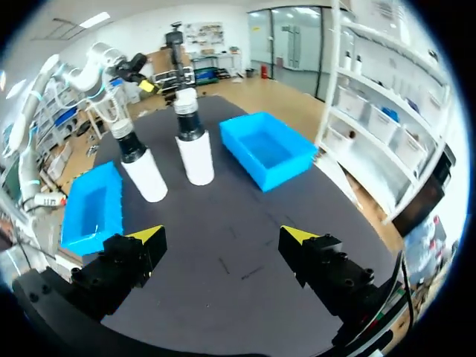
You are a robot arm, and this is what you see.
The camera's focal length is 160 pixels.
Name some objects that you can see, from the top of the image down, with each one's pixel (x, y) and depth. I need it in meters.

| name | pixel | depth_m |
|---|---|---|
| red fire extinguisher | [264, 74] | 3.765 |
| white storage bin | [349, 103] | 0.971 |
| white bottle | [193, 140] | 0.284 |
| white storage bin | [339, 143] | 1.224 |
| blue plastic bin | [272, 152] | 0.442 |
| white bottle | [137, 160] | 0.253 |

